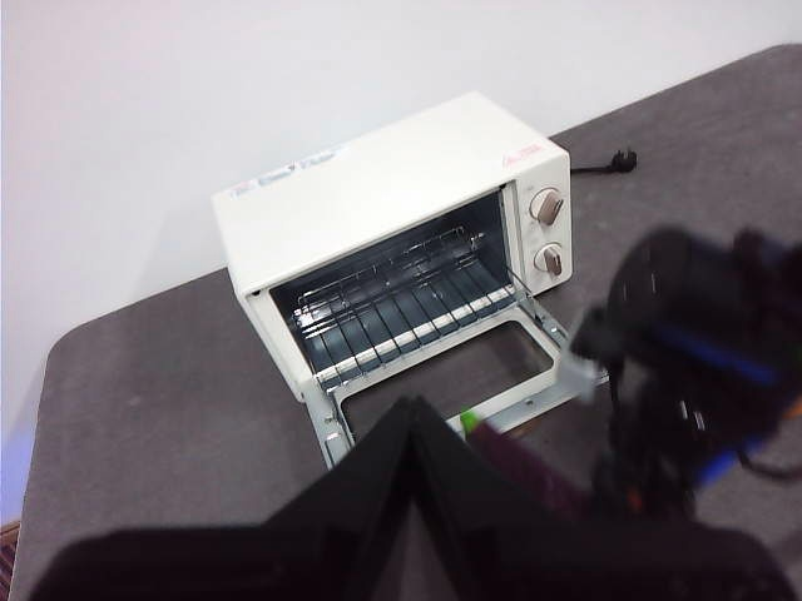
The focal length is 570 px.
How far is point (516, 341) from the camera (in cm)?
68.3
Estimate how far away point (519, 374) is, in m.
0.647
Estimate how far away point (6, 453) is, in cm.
99.1
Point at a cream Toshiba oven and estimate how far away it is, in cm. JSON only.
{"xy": [394, 294], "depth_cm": 73.8}
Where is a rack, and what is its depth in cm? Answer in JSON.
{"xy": [421, 291], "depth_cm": 73.2}
